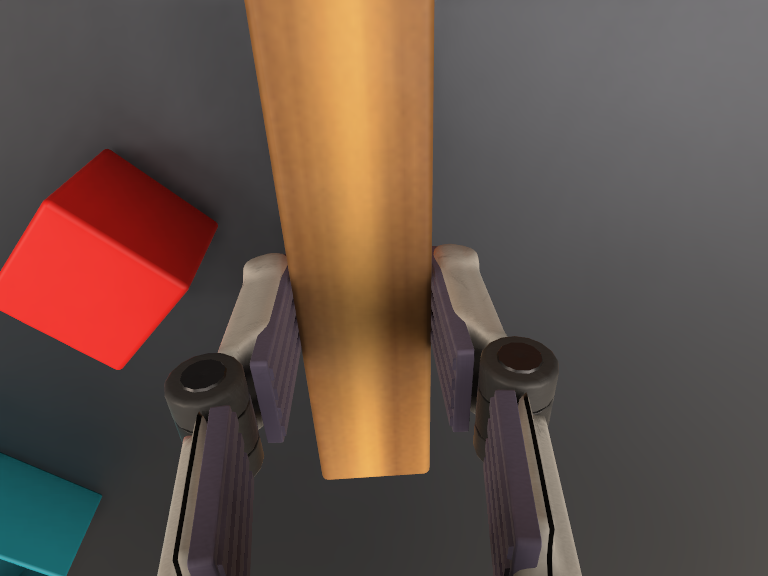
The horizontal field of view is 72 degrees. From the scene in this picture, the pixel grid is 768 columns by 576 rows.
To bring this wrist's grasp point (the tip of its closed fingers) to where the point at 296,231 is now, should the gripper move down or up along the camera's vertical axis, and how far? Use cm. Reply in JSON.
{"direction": "up", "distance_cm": 2.1}

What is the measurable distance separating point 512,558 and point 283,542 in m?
0.315

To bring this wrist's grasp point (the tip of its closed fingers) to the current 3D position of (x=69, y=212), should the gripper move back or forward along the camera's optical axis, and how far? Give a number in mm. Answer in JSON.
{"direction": "forward", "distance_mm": 28}

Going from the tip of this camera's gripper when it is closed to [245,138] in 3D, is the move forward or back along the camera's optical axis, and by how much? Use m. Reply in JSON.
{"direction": "forward", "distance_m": 0.066}

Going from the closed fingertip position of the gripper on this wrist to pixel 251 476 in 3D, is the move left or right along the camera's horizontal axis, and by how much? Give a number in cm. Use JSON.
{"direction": "left", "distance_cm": 2.1}

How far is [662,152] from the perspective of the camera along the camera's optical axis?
0.213 meters

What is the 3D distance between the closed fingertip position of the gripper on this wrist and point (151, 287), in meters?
0.085

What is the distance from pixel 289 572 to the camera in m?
0.370

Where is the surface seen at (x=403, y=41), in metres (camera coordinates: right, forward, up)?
(0.004, 0.101, 0.047)

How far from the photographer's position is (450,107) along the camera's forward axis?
0.654 ft

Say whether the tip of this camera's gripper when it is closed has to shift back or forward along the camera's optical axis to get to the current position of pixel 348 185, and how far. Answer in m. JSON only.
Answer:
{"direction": "back", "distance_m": 0.020}

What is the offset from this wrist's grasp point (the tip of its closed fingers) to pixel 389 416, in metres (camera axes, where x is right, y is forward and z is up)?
(0.007, 0.020, -0.030)

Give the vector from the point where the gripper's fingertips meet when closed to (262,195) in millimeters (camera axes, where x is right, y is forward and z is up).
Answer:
(-44, 79, 45)

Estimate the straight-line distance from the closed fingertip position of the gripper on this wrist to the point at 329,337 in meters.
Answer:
0.011

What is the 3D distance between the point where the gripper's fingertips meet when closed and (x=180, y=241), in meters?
0.093

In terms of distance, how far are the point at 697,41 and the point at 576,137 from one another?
0.166 ft

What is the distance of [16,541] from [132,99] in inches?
9.08

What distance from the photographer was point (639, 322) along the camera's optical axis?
26.1 cm

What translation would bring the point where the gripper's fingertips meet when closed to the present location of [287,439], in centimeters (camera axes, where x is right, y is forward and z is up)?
(-4.9, 15.9, -7.7)

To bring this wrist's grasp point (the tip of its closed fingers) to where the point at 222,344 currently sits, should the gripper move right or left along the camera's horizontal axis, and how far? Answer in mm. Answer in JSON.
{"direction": "left", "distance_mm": 29}
